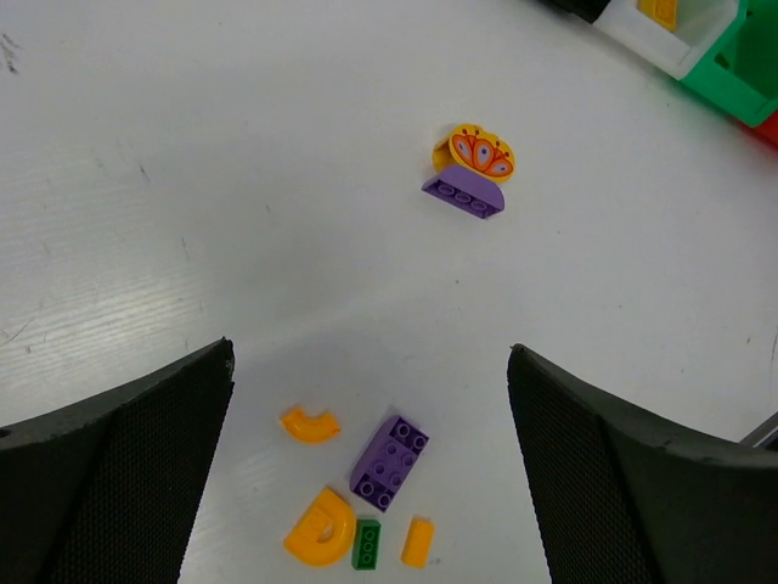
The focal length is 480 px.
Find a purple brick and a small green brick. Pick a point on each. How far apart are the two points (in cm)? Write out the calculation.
Purple brick: pixel (387, 461), depth ≈ 34.5 cm
Small green brick: pixel (368, 528), depth ≈ 34.8 cm
Difference across the image ≈ 5.2 cm
Depth difference = 34.8 - 34.5 = 0.3 cm
Total distance = sqrt(difference across the image^2 + depth difference^2) = sqrt(5.2^2 + 0.3^2) = 5.2 cm
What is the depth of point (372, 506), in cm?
35.6
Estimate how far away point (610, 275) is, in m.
0.467
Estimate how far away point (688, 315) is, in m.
0.502
